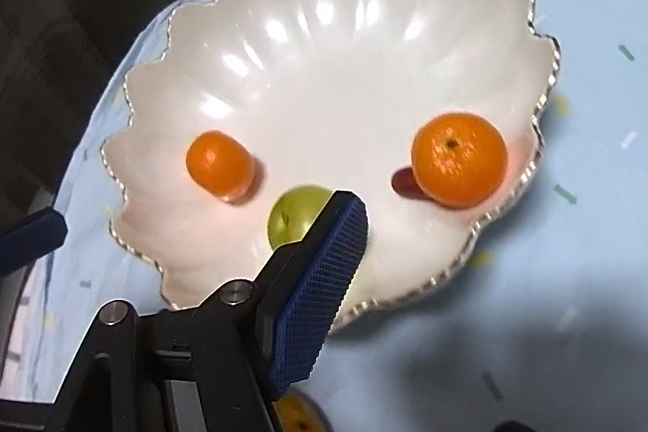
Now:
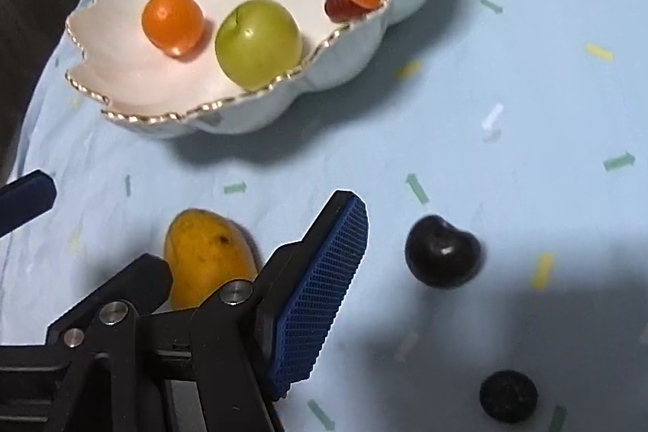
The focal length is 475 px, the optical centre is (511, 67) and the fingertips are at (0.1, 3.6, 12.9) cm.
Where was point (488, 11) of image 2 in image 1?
[562, 201]
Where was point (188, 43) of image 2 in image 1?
[238, 192]
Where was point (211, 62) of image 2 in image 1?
[261, 229]
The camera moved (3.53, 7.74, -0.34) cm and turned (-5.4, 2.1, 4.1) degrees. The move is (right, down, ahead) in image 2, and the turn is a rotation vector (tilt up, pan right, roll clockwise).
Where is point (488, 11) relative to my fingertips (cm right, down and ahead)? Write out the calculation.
Same point in image 1: (562, 201)
Lens distortion: small
With the camera's turn undone = (562, 201) rotated by (5.4, -2.1, -4.1) degrees = (551, 150)
Parallax in y = 150 − 11 = 139 px
Pixels from centre = 150 − 67 = 83 px
Depth = (focal length × move down − pixels from centre × move ahead) ÷ parallax = (475 × 7.74 − 83 × (-0.34)) ÷ 139 = (3676.5 − (-28.22)) ÷ 139 = 3704.72 ÷ 139 = 26.7 cm
Right of the camera = (x − centre x) × depth ÷ focal length = (488 − 511) × 26.7 ÷ 475 = -1.3 cm
Down from the camera = (y − centre y) × depth ÷ focal length = (11 − 67) × 26.7 ÷ 475 = -3.1 cm
From the fingertips = (right, down, depth) − fingertips = (-1.3, -3.1, 26.7) − (0.1, 3.6, 12.9) = (-1.4, -6.7, 13.8) cm
Between the fingers? no
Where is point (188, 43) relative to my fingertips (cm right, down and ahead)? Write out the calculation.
Same point in image 1: (238, 192)
Lens distortion: too large to triangulate
Estimated depth ≈ 24.4 cm
Right of the camera ≈ -20.0 cm
Down from the camera ≈ -1.5 cm
From the fingertips = (right, down, depth) − fingertips = (-20.0, -1.5, 24.4) − (0.1, 3.6, 12.9) = (-20.1, -5.1, 11.5) cm
Between the fingers? no
